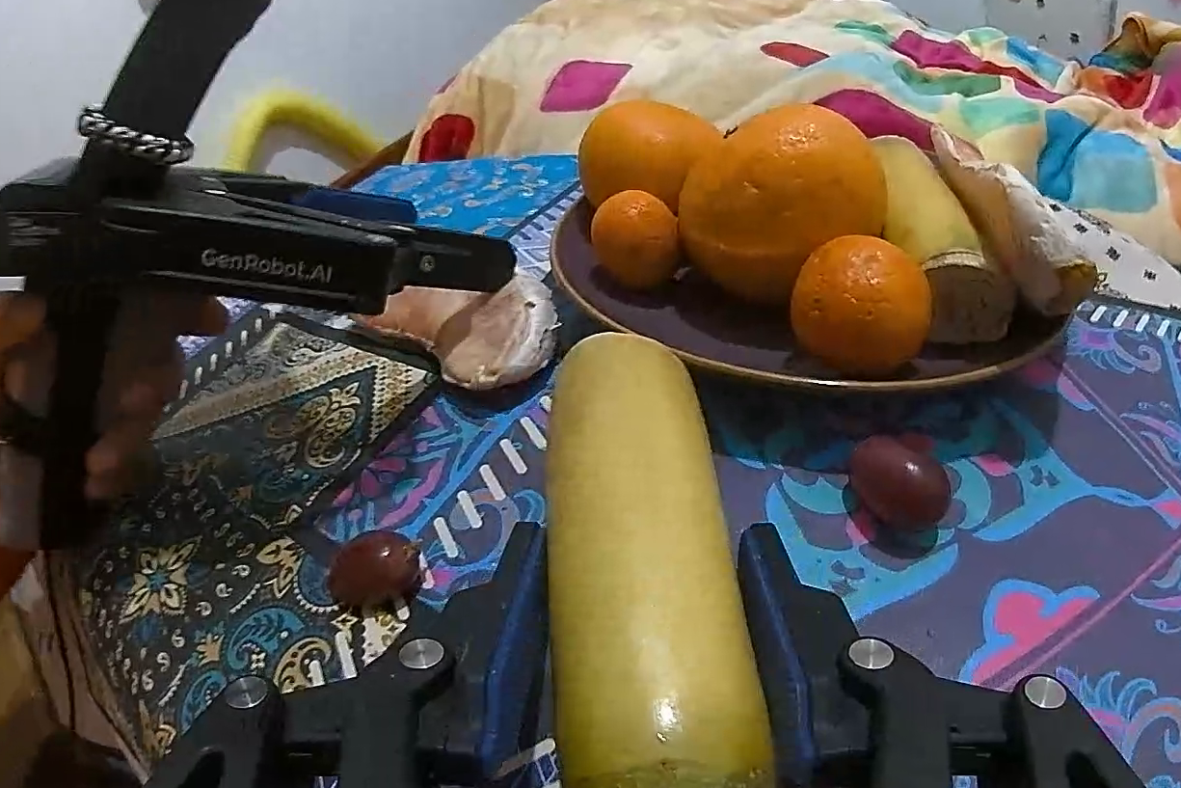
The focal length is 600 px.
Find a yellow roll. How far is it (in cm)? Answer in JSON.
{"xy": [658, 695], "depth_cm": 7.9}
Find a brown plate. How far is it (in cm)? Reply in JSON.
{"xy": [712, 330], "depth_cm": 17.8}
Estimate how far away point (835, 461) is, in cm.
14.7
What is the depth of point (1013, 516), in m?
0.12
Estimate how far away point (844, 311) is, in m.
0.14
